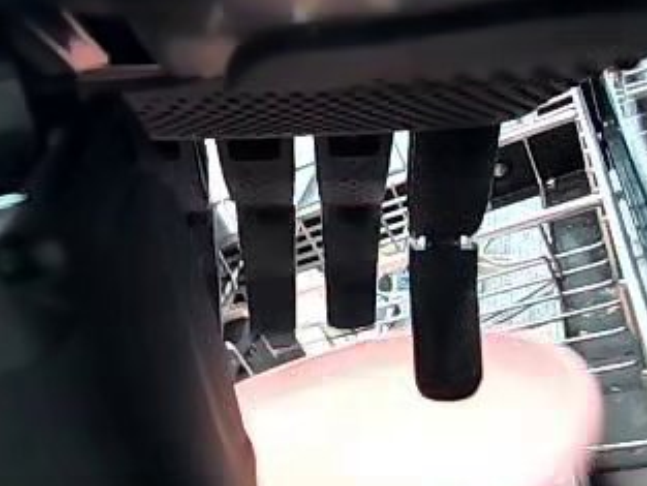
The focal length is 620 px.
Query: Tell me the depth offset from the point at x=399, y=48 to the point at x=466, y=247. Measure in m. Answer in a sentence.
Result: The point at x=466, y=247 is 0.071 m farther back.
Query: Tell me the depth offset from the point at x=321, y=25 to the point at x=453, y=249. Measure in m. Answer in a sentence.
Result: The point at x=453, y=249 is 0.075 m farther back.
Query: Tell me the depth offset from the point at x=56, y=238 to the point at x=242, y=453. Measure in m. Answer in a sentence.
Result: The point at x=242, y=453 is 0.025 m farther back.
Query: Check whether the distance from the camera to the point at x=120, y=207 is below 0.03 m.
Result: no
